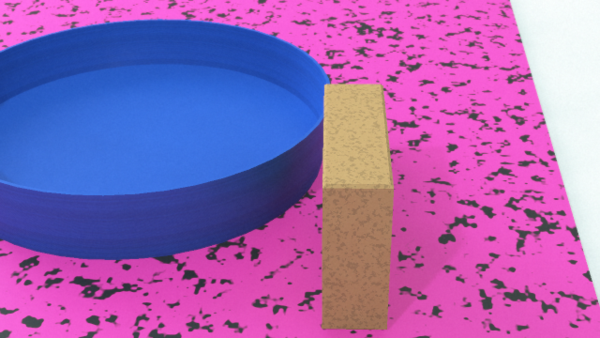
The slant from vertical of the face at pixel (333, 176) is 90 degrees.
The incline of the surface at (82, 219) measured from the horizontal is 84 degrees.
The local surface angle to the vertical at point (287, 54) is 4 degrees.
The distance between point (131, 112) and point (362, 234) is 5.7 in.
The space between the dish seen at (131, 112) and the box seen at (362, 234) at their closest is 0.3 in.
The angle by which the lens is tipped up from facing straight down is 60 degrees.
